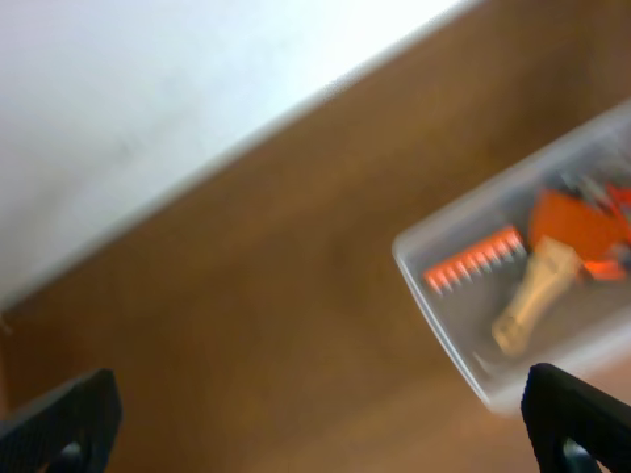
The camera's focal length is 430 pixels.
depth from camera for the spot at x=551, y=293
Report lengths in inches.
18.5 inches
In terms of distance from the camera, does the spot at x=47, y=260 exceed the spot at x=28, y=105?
yep
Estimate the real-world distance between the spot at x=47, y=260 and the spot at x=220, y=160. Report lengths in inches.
13.0 inches
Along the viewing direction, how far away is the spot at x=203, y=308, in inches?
24.0 inches
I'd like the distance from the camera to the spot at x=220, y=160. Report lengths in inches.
26.6 inches
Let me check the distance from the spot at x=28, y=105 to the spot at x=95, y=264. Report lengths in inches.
11.4 inches
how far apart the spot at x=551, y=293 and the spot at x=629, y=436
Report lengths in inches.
18.2 inches
